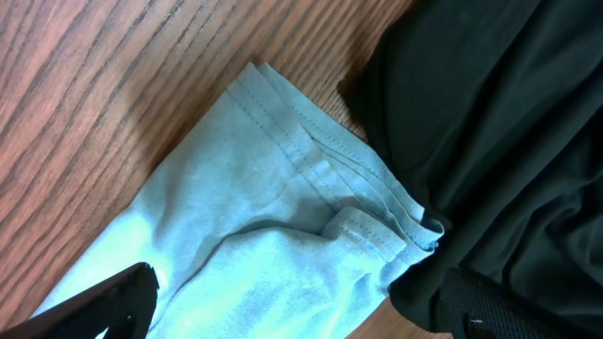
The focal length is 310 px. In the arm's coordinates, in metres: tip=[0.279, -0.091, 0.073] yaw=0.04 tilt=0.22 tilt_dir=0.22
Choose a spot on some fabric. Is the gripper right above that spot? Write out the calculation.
Fabric: at (270, 221)
Where the gripper would land: (269, 182)
Error right in the picture ≈ 0.000 m
Error up in the picture ≈ -0.023 m
Picture right, in the arm's axes = (cos(yaw), sin(yaw)) = (cos(0.04), sin(0.04)) = (0.999, 0.040)
Picture up, in the arm's axes = (-sin(yaw), cos(yaw)) = (-0.040, 0.999)
Move = error right × picture right + error up × picture up = 0.000 × (0.999, 0.040) + (-0.023) × (-0.040, 0.999) = (0.001, -0.023) m
Goal = tip + move = (0.279, -0.091) + (0.001, -0.023) = (0.280, -0.114) m
Length of the move = √(0.001² + (-0.023)²) = 0.023 m
Lined up (within 0.02 m)? 0.023 ≥ 0.02, so no
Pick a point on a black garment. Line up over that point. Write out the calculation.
Black garment: at (472, 88)
Where the gripper would land: (269, 182)
Error right in the picture ≈ 0.097 m
Error up in the picture ≈ 0.049 m
Picture right, in the arm's axes = (cos(yaw), sin(yaw)) = (cos(0.04), sin(0.04)) = (0.999, 0.040)
Picture up, in the arm's axes = (-sin(yaw), cos(yaw)) = (-0.040, 0.999)
Move = error right × picture right + error up × picture up = 0.097 × (0.999, 0.040) + 0.049 × (-0.040, 0.999) = (0.095, 0.053) m
Goal = tip + move = (0.279, -0.091) + (0.095, 0.053) = (0.374, -0.038) m
Length of the move = √(0.095² + 0.053²) = 0.109 m
Lined up already (within 0.02 m)? 0.109 ≥ 0.02, so no
